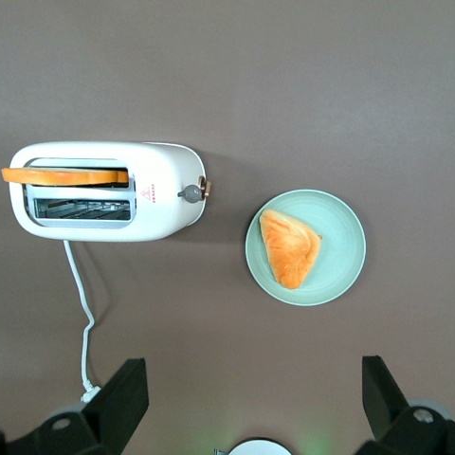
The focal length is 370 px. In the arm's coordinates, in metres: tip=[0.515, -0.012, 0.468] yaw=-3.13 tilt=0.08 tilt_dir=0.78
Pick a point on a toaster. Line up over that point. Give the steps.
Toaster: at (159, 191)
Spot straight below the gripper: (292, 209)
Gap right in the picture ~ -0.163 m
Gap up in the picture ~ 0.046 m
Picture right, in the arm's axes = (cos(yaw), sin(yaw)) = (cos(-3.13), sin(-3.13)) = (-1.000, -0.012)
Picture up, in the arm's axes = (-sin(yaw), cos(yaw)) = (0.012, -1.000)
Move = gap right * picture right + gap up * picture up = -0.163 * (-1.000, -0.012) + 0.046 * (0.012, -1.000) = (0.164, -0.044) m
New position = tip + move = (0.515, -0.012) + (0.164, -0.044) = (0.679, -0.056) m
Length of the move = sqrt(0.164**2 + (-0.044)**2) = 0.170 m
Already lined up (within 0.02 m)? 0.170 >= 0.02, so no
